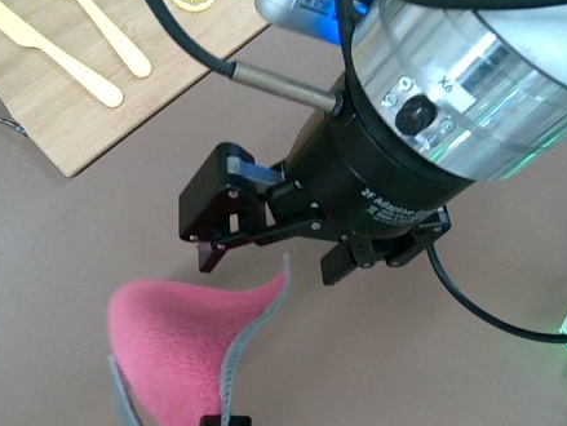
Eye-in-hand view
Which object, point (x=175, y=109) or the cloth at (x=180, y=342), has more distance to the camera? Point (x=175, y=109).
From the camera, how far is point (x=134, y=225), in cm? 54.9 centimetres.
